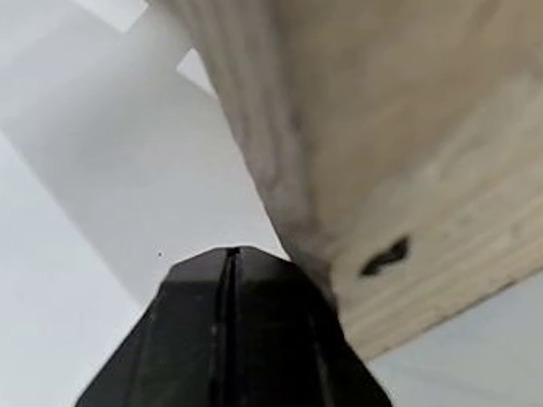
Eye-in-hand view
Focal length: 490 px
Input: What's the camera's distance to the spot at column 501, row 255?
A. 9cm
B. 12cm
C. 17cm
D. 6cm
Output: A.
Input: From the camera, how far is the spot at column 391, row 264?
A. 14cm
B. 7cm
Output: B.
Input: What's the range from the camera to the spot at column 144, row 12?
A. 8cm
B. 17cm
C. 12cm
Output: B.
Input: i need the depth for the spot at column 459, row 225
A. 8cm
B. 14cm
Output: A.
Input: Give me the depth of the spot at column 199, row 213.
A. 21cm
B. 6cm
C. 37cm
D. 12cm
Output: D.
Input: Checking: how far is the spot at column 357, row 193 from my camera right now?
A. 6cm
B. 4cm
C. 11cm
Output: A.
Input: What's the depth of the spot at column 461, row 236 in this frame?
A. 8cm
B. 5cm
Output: A.
